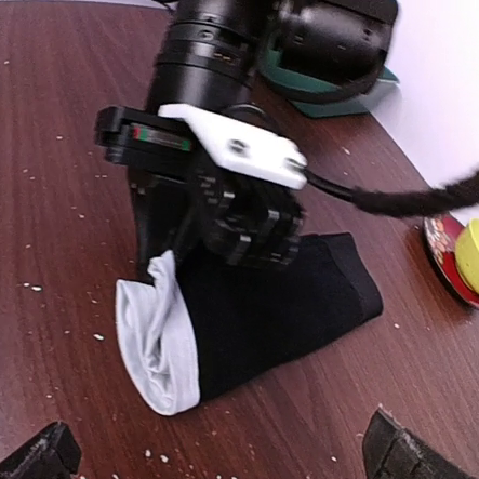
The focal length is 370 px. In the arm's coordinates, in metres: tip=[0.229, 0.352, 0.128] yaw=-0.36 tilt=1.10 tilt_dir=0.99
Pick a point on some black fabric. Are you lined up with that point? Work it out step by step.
Black fabric: at (258, 320)
Spot straight below the gripper: (142, 464)
Offset right in the picture ≈ 0.073 m
Offset up in the picture ≈ 0.101 m
Picture right, in the arm's axes = (cos(yaw), sin(yaw)) = (cos(-0.36), sin(-0.36)) = (0.936, -0.352)
Picture up, in the arm's axes = (-sin(yaw), cos(yaw)) = (0.352, 0.936)
Move = offset right * picture right + offset up * picture up = 0.073 * (0.936, -0.352) + 0.101 * (0.352, 0.936) = (0.104, 0.069) m
Goal = tip + move = (0.229, 0.352) + (0.104, 0.069) = (0.333, 0.421) m
Distance to move = sqrt(0.104^2 + 0.069^2) = 0.125 m
Lined up (within 0.02 m)? 0.125 >= 0.02, so no
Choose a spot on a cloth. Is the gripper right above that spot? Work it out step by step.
Cloth: at (215, 323)
Spot straight below the gripper: (142, 464)
Offset right in the picture ≈ 0.039 m
Offset up in the picture ≈ 0.093 m
Picture right, in the arm's axes = (cos(yaw), sin(yaw)) = (cos(-0.36), sin(-0.36)) = (0.936, -0.352)
Picture up, in the arm's axes = (-sin(yaw), cos(yaw)) = (0.352, 0.936)
Move = offset right * picture right + offset up * picture up = 0.039 * (0.936, -0.352) + 0.093 * (0.352, 0.936) = (0.069, 0.073) m
Goal = tip + move = (0.229, 0.352) + (0.069, 0.073) = (0.298, 0.425) m
Distance to move = sqrt(0.069^2 + 0.073^2) = 0.100 m
Lined up (within 0.02 m)? 0.100 >= 0.02, so no
